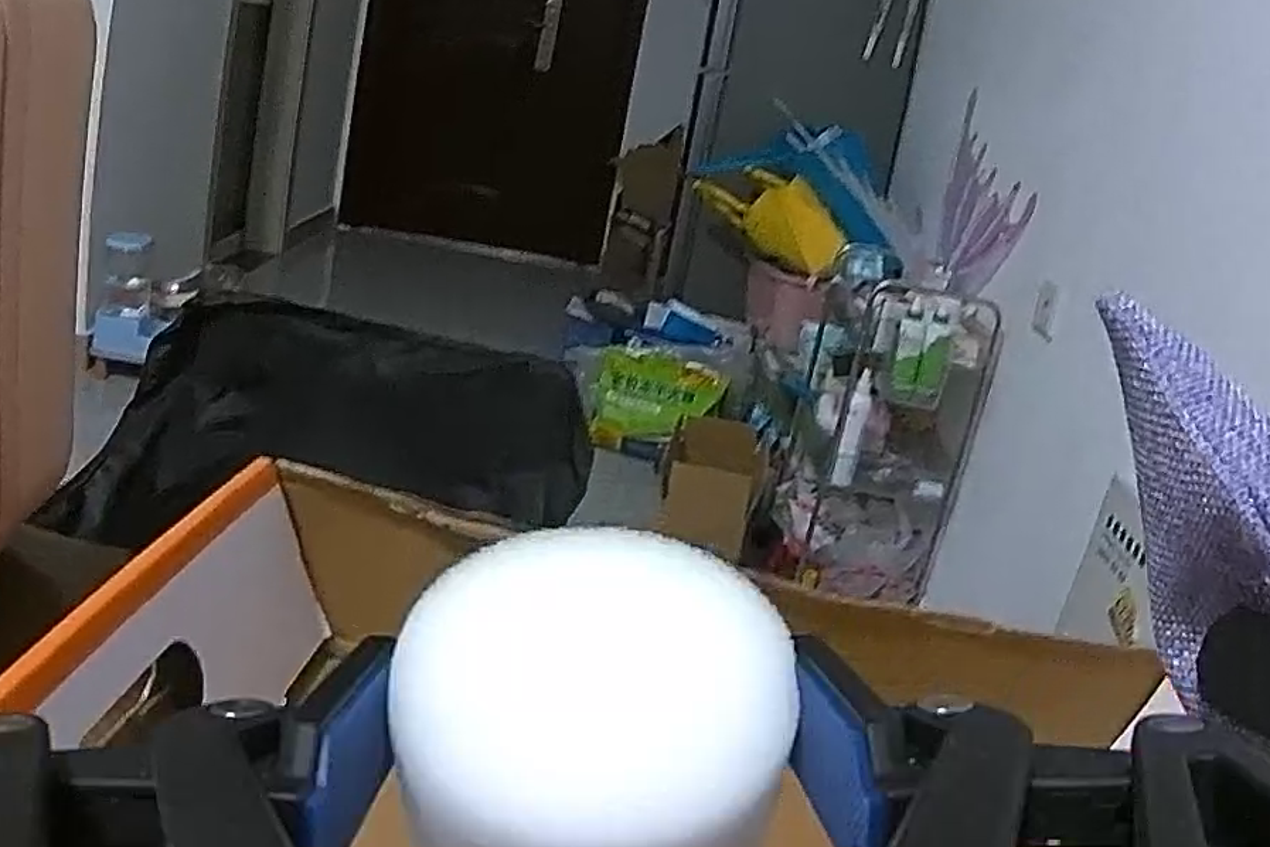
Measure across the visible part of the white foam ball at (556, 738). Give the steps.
Physical size: about 4.9 cm
Edges: (391, 738), (794, 738)
Size in the image = 794 - 391 = 403 px
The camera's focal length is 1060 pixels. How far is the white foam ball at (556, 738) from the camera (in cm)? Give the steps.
Depth = focal length * physical size / size in the image = 1060 * 4.9 / 403 = 12.9 cm
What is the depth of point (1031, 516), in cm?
153.4
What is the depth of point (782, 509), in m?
2.093
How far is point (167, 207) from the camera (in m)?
2.891
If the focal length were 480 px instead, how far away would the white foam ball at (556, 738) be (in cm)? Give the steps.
Depth = focal length * physical size / size in the image = 480 * 4.9 / 403 = 5.8 cm
